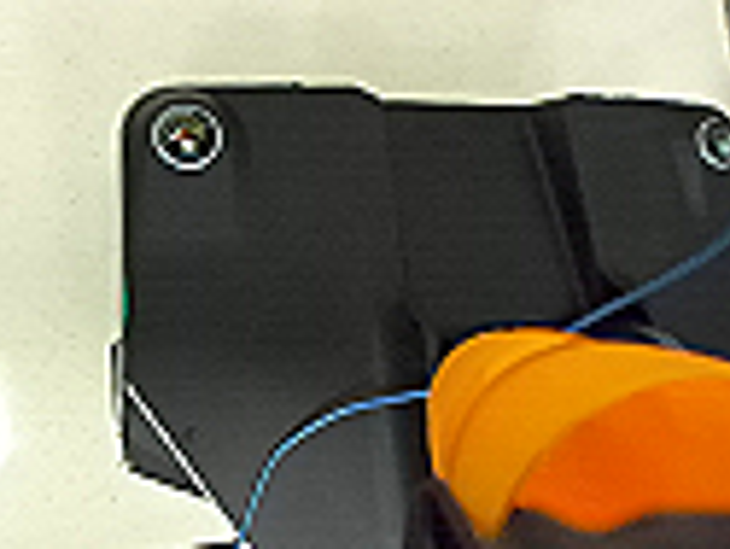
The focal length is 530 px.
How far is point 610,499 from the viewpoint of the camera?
0.182 metres

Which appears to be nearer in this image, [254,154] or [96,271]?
[254,154]

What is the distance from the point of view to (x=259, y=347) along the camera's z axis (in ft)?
1.344

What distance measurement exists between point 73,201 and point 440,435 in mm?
655

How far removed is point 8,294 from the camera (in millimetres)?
646

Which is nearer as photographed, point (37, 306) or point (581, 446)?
point (581, 446)

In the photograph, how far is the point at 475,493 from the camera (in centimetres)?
13.4

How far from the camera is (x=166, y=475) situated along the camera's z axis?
39.0 cm

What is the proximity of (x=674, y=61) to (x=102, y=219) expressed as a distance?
0.984 m

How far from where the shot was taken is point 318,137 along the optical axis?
463 mm

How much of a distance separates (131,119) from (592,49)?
31.40 inches

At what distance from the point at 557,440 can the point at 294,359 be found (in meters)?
0.304

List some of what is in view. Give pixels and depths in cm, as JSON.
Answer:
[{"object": "orange bowl", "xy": [657, 429], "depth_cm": 17.4}]

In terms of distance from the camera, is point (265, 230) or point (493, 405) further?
point (265, 230)

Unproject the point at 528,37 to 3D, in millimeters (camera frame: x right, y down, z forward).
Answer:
(269, -391, 879)

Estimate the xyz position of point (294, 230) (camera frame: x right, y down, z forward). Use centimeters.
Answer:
(-5.8, -3.6, 43.9)

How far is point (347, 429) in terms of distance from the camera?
404 mm

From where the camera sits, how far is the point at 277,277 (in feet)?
1.399
